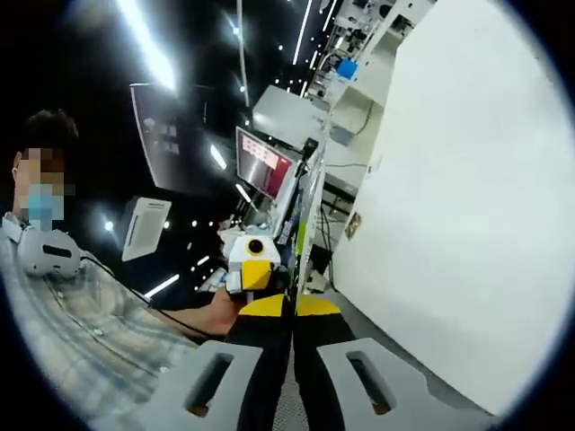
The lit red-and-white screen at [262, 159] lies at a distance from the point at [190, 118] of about 29.9 cm.
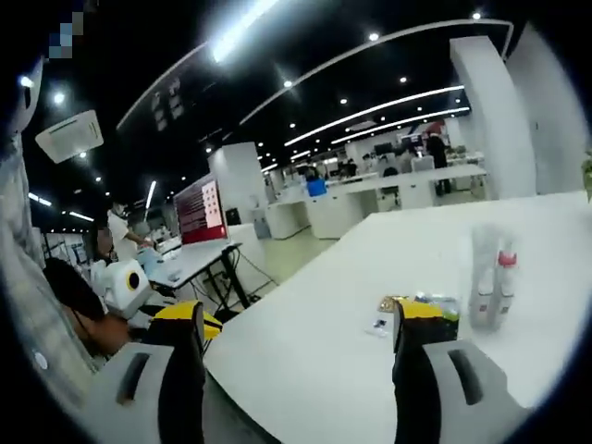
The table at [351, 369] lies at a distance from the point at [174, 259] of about 65.8 cm.
